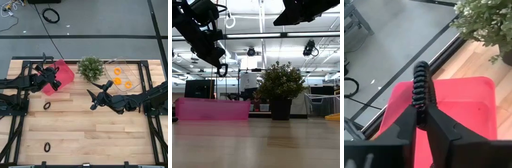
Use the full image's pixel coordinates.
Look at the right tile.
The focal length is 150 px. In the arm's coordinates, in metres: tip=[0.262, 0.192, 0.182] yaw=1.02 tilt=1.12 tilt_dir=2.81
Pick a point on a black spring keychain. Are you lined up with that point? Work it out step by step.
Black spring keychain: at (420, 91)
Spot straight below the gripper: (421, 111)
Offset right in the image ≈ 0.006 m
Offset up in the image ≈ 0.006 m
Image right, in the arm's axes = (cos(yaw), sin(yaw)) = (cos(1.02), sin(1.02)) = (0.523, 0.852)
Image up, in the arm's axes = (-sin(yaw), cos(yaw)) = (-0.852, 0.523)
Move = offset right * image right + offset up * image up = 0.006 * (0.523, 0.852) + 0.006 * (-0.852, 0.523) = (-0.002, 0.008) m
New position = tip + move = (0.262, 0.192) + (-0.002, 0.008) = (0.260, 0.200) m
Distance to move = sqrt((-0.002)^2 + 0.008^2) = 0.008 m
Lined up (within 0.02 m)? 0.008 < 0.02, so yes
